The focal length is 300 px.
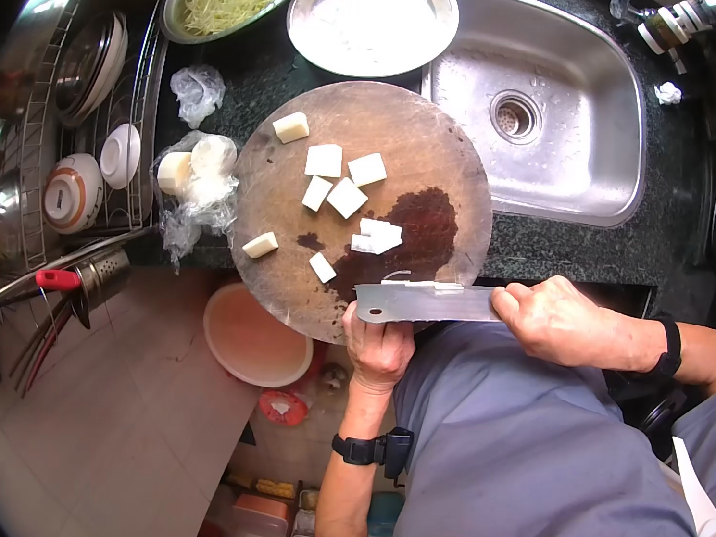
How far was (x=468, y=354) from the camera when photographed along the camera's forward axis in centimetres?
35.2

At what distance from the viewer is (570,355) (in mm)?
204

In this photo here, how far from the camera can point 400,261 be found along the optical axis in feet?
1.091

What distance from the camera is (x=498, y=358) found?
12.09 inches

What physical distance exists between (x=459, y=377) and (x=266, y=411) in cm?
126.6

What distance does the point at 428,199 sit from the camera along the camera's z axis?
31.1 centimetres

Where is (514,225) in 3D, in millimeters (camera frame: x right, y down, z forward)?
(206, -59, 351)

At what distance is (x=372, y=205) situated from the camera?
31.9 cm

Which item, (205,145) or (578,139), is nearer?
(205,145)

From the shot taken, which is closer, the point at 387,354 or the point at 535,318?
the point at 535,318

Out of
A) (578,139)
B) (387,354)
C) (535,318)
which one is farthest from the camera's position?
(578,139)

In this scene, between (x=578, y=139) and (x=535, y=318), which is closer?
(x=535, y=318)

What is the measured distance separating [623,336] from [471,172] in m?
0.233

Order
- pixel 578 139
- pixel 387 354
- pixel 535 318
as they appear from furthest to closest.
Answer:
pixel 578 139
pixel 387 354
pixel 535 318

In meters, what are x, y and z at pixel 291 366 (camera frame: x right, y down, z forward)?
(-0.259, 0.372, 1.068)

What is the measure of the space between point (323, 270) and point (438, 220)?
141mm

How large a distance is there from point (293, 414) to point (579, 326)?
54.14 inches

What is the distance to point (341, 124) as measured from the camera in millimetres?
296

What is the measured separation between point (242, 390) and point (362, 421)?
102.7 centimetres

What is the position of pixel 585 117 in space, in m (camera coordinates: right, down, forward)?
(0.445, -0.313, 0.404)

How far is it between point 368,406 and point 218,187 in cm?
32.5

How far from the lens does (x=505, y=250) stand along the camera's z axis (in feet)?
1.187

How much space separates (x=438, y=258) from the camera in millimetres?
328
